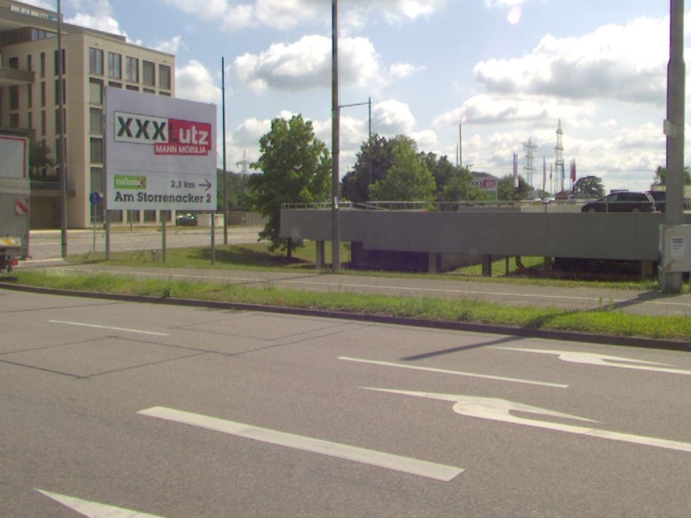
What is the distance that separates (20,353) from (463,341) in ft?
18.3

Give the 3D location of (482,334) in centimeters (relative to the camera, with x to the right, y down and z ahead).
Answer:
(199, 105, 988)

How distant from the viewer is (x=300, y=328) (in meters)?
10.5

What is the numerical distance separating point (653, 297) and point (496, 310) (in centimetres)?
344

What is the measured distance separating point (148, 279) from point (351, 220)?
13.2m

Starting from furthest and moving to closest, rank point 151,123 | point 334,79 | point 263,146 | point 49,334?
point 263,146
point 151,123
point 334,79
point 49,334

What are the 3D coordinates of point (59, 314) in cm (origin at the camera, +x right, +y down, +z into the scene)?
(-504, 92, 1266)

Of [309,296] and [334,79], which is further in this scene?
[334,79]

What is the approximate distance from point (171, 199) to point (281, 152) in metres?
15.4

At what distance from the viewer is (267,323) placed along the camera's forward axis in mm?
11137

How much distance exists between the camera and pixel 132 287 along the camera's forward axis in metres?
15.7

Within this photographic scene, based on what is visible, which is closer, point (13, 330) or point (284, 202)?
point (13, 330)

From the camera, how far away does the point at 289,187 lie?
4236 cm

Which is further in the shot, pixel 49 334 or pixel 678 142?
pixel 678 142

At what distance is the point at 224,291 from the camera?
15.0 meters

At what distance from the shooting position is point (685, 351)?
8327mm

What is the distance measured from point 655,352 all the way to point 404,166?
145ft

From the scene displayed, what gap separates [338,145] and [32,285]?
27.4 ft

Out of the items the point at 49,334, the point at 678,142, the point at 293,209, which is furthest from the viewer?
the point at 293,209

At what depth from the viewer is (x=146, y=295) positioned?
14.9 m

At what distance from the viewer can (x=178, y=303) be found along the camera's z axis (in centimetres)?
1423

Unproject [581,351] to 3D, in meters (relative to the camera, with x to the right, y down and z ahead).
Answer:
(2.98, 1.13, 8.49)

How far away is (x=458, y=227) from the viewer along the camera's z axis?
21.5 m
